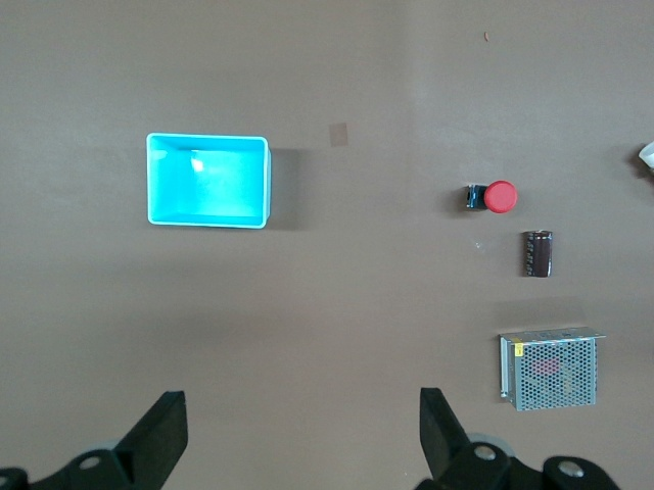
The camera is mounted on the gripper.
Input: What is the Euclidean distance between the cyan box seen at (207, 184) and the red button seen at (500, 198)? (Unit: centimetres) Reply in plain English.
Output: From the cyan box seen at (207, 184) to the red button seen at (500, 198) it is 37.7 cm.
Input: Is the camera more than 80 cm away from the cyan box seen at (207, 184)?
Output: No
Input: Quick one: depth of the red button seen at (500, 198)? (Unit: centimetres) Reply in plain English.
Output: Along the camera's viewing axis, the red button seen at (500, 198) is 46.6 cm out.
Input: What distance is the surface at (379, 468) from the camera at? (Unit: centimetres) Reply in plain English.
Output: The camera sees the surface at (379, 468) at a depth of 59.4 cm.
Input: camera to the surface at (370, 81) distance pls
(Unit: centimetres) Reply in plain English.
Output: From where the picture was taken, the surface at (370, 81) is about 52.2 cm away.
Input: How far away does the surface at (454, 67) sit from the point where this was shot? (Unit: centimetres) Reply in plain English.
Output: The surface at (454, 67) sits 51.9 cm from the camera.
